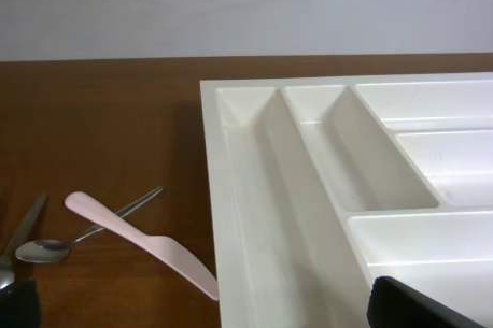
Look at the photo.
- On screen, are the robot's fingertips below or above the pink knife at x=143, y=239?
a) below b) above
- a)
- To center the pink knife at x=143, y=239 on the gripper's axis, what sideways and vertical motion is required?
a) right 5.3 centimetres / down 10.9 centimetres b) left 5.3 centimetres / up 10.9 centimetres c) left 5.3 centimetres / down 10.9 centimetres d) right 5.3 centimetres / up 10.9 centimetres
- c)
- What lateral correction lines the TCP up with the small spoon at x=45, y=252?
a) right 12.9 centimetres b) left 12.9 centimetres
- b)
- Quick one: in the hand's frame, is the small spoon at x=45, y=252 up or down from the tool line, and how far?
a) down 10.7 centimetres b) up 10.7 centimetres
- a)
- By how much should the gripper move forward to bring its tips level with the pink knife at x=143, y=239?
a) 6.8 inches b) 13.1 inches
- a)
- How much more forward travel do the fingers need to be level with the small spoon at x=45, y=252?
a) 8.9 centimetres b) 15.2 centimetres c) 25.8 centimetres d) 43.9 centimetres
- b)
